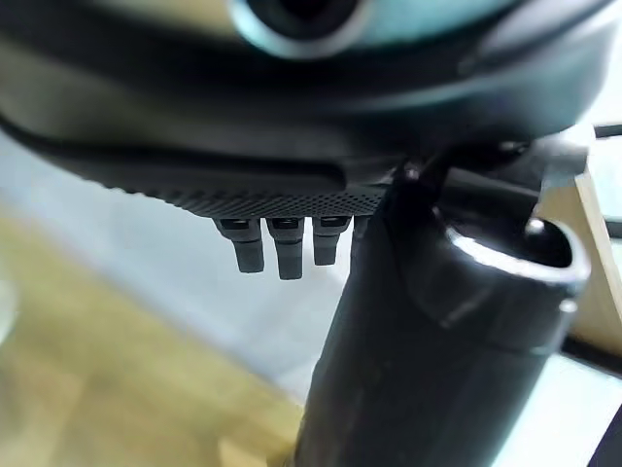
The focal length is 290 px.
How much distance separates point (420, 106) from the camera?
0.162ft

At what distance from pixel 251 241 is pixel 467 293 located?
0.368 ft

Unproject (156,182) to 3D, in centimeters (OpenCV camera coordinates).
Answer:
(-3.6, -1.4, 6.3)

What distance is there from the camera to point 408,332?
5.9cm

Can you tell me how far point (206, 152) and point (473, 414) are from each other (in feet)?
0.25

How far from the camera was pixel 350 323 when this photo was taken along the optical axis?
71mm

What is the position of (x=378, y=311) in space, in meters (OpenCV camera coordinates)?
(0.011, 0.014, 0.063)

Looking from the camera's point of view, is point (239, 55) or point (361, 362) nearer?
point (239, 55)

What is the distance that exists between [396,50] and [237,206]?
5.7 centimetres

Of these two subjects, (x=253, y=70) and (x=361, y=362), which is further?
(x=361, y=362)

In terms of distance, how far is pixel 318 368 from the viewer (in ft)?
0.28

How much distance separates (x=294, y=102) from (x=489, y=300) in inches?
1.86

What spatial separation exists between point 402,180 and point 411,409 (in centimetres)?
4.9

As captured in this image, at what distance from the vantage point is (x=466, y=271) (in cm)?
5.1

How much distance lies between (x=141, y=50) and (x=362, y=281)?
0.06m

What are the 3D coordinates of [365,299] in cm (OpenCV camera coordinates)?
(0.9, 1.2, 6.6)

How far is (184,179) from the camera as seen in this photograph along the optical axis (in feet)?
0.20

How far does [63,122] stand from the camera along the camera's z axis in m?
0.05

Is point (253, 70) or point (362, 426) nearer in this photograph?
point (253, 70)

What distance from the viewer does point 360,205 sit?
0.278 ft

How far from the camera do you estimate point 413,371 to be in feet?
0.20
